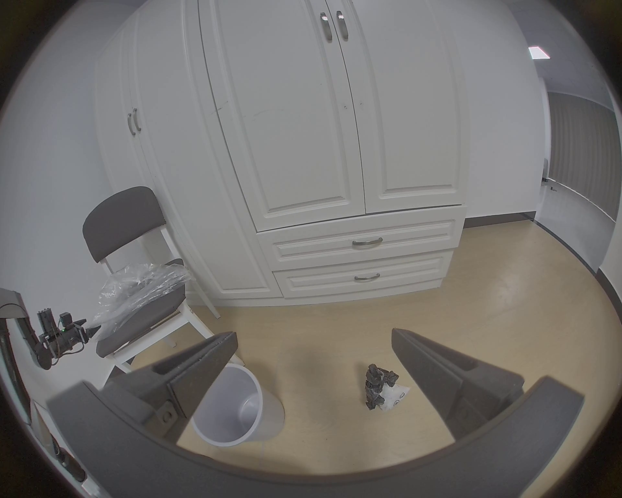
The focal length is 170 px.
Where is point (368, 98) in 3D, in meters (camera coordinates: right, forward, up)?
(0.159, 0.353, 0.418)

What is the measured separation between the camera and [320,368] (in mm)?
554

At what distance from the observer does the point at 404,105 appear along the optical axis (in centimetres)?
34.9

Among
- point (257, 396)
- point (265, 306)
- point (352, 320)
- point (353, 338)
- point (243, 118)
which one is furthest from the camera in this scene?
point (265, 306)

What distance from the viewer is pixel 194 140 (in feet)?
1.42

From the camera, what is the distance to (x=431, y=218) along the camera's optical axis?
20.13 inches

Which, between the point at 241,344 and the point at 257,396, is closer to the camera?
the point at 257,396

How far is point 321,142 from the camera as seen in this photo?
0.44m

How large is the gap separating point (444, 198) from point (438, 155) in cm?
15.2

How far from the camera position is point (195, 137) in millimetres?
426

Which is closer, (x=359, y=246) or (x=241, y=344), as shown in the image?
(x=359, y=246)

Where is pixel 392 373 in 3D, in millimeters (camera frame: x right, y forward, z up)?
(222, 367, -337)

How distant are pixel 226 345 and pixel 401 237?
61.8 centimetres

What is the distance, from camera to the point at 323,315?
0.76 meters

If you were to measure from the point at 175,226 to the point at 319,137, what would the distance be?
695mm

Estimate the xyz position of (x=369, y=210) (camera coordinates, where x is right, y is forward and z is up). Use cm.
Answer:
(19.6, 53.7, 13.1)

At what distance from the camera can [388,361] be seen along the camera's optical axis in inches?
20.42

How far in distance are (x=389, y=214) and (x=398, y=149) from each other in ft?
0.67

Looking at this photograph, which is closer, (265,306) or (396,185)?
(396,185)

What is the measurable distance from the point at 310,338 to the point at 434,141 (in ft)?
2.83

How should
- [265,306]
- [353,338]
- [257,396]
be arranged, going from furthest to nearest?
1. [265,306]
2. [353,338]
3. [257,396]

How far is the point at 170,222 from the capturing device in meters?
0.61

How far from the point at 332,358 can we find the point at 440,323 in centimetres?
48.1
